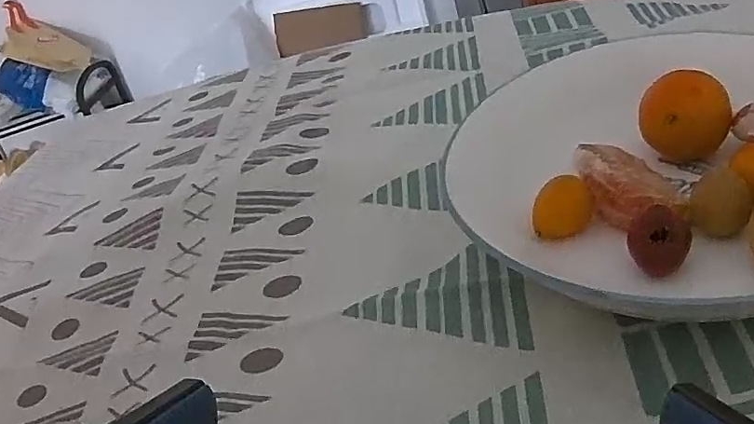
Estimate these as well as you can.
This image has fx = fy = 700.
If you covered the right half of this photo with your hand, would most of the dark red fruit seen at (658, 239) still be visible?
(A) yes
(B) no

B

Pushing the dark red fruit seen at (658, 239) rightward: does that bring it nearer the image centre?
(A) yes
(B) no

B

